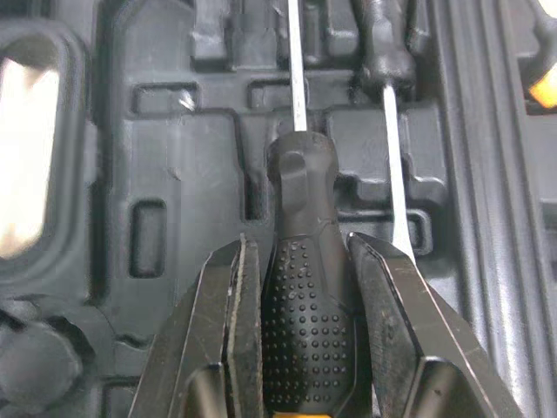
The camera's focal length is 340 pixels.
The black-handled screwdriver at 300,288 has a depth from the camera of 7.9 cm.
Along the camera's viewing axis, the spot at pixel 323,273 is 7.9 cm out.
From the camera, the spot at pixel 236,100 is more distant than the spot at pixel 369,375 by 6.8 cm.
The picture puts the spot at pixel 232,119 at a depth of 12.9 cm.
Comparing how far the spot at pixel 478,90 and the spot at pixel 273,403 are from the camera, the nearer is the spot at pixel 273,403.
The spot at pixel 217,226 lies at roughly 12.2 cm from the camera.
